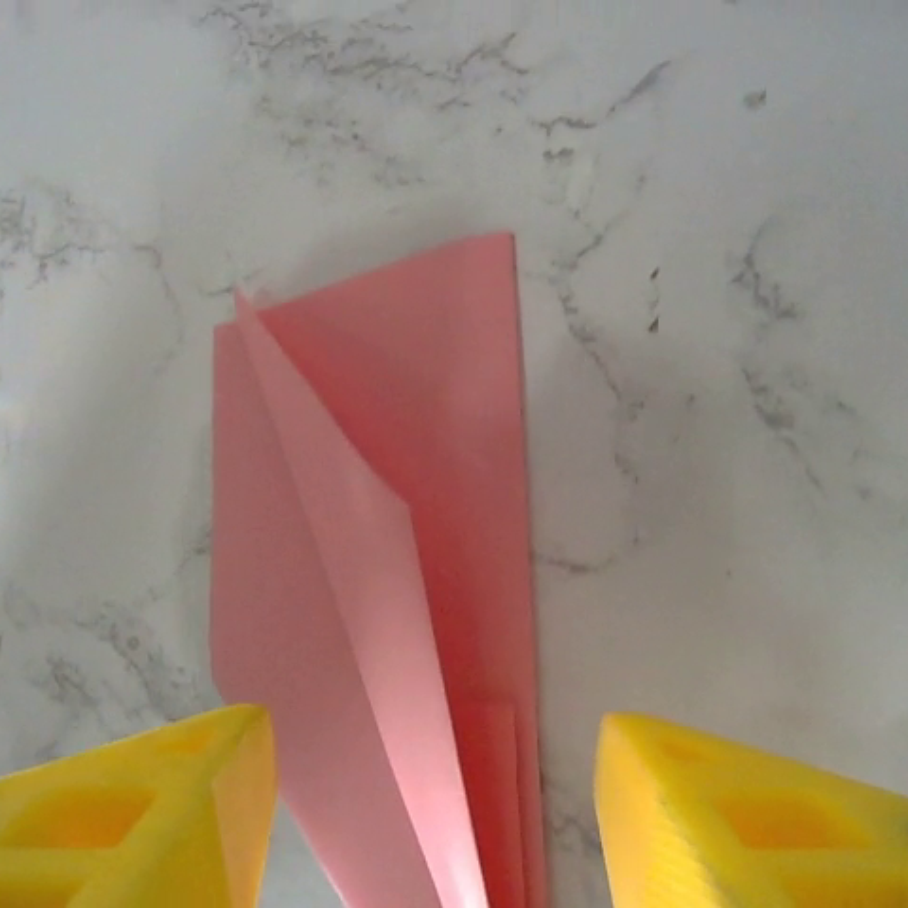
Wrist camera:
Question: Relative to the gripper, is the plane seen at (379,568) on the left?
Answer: yes

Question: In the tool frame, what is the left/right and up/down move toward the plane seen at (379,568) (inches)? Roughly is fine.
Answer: Move 1 in to the left and 1 in down.

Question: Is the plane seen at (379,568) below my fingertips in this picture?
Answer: No.

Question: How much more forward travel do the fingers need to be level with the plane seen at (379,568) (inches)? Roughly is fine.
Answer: About 3 in along the axis.

